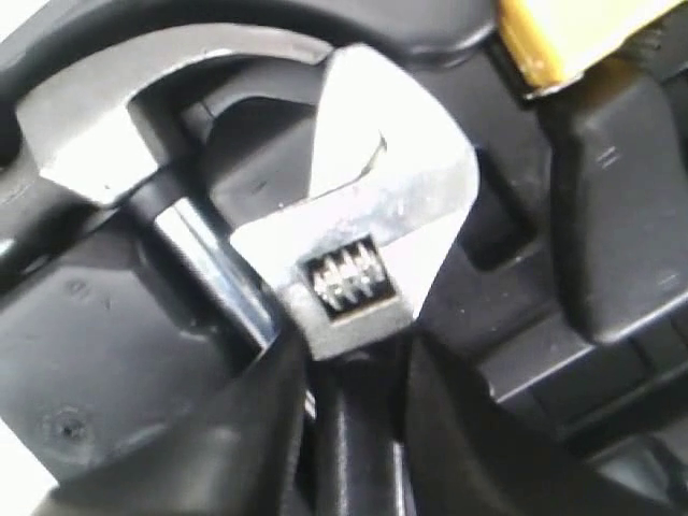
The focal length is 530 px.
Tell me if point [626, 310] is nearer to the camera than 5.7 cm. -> No
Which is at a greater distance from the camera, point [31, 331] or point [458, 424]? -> point [31, 331]
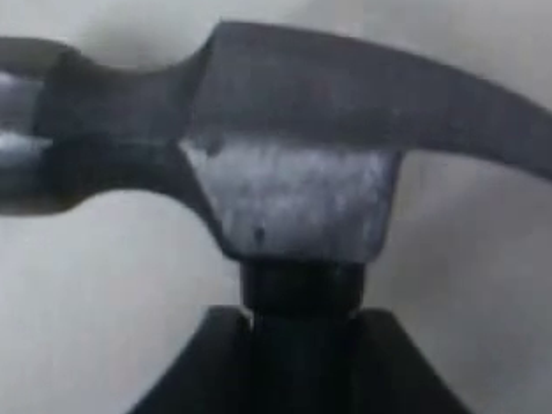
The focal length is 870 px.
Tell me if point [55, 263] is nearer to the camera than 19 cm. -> Yes
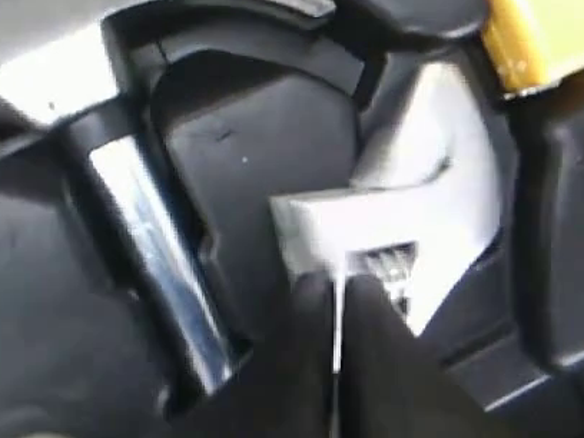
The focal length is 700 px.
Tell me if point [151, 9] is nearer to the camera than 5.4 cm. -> No
